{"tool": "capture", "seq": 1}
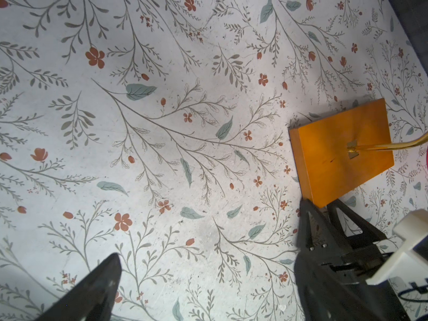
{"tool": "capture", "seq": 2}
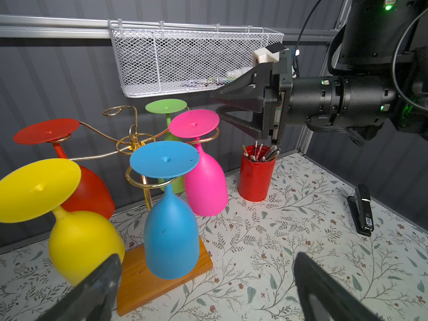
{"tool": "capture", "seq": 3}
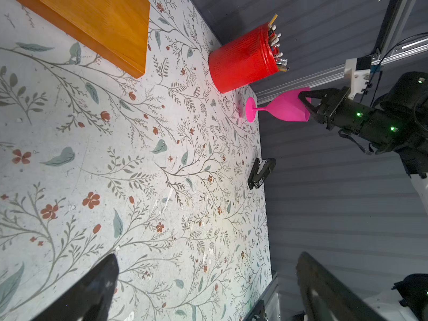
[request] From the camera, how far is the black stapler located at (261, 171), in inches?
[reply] about 24.4 in
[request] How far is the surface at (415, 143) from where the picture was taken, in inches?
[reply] about 13.0 in
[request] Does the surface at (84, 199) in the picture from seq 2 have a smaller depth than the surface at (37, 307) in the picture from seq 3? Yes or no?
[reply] no
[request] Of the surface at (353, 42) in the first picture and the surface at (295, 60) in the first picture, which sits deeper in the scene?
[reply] the surface at (353, 42) in the first picture
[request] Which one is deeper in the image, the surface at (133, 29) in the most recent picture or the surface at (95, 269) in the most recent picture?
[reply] the surface at (133, 29) in the most recent picture
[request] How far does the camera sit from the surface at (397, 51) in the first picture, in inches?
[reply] about 15.1 in
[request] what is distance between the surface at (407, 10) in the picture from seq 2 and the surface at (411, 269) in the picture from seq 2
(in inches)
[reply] about 22.9 in
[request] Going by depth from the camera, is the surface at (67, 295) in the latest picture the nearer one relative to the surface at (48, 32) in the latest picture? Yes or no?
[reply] yes
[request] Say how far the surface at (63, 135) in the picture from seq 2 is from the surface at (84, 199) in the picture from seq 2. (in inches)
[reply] about 4.1 in
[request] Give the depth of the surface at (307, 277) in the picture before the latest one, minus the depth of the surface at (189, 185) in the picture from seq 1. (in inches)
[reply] -5.4 in
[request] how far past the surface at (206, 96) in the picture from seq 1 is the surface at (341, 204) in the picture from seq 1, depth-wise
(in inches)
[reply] about 2.6 in
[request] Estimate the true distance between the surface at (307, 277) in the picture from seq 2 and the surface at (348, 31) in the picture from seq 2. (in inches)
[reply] about 9.0 in
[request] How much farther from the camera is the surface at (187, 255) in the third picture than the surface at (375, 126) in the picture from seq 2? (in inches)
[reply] 3.4 in
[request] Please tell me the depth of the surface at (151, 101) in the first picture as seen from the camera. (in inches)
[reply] about 8.0 in
